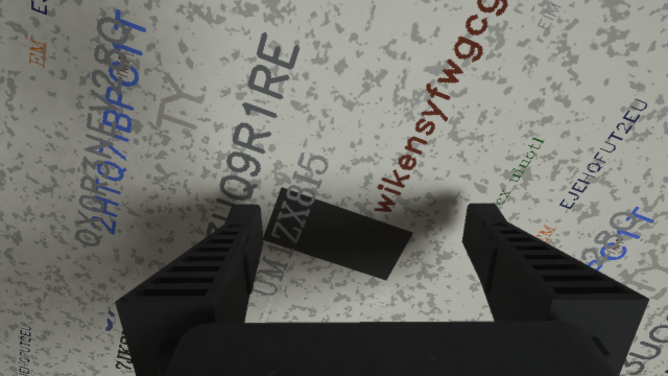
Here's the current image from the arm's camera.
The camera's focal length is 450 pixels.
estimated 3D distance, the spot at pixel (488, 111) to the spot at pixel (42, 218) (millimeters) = 167
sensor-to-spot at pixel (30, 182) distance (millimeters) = 164
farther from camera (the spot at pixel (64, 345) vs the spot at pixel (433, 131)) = spot at pixel (64, 345)
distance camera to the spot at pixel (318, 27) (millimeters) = 133
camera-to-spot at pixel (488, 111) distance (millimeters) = 143
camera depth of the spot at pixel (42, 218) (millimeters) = 172
